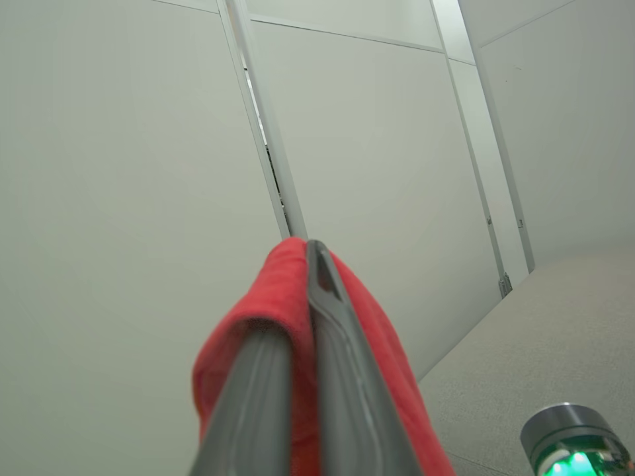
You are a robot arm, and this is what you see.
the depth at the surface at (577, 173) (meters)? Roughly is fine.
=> 1.16 m.
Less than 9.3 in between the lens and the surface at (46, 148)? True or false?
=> False.
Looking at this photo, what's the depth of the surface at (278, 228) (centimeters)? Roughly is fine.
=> 75 cm.
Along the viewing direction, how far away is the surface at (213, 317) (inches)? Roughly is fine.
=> 25 in.
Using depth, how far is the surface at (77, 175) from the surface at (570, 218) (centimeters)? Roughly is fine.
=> 153 cm.
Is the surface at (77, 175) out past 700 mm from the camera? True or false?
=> False.
